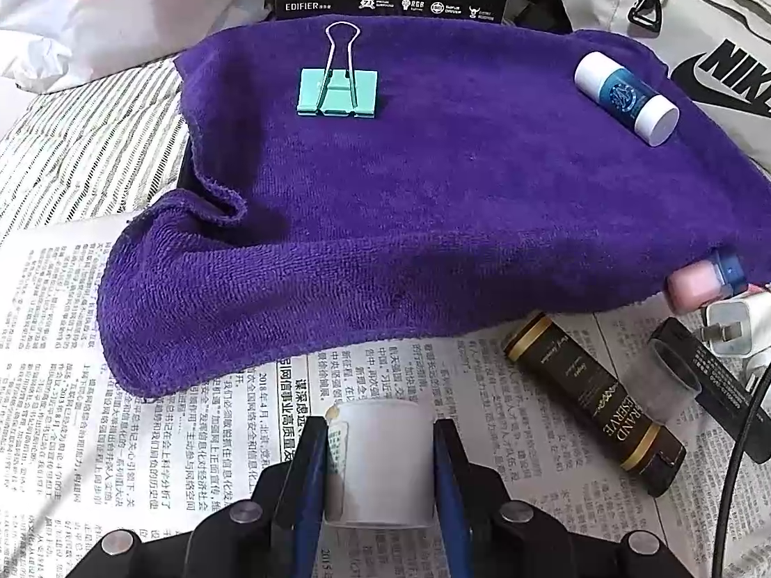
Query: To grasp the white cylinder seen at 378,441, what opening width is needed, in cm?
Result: 2.5 cm.
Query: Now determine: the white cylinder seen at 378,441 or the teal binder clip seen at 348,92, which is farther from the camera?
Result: The teal binder clip.
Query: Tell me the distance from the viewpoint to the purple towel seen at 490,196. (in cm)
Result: 18.1 cm.
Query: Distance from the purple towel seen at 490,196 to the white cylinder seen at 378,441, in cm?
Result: 12.8 cm.
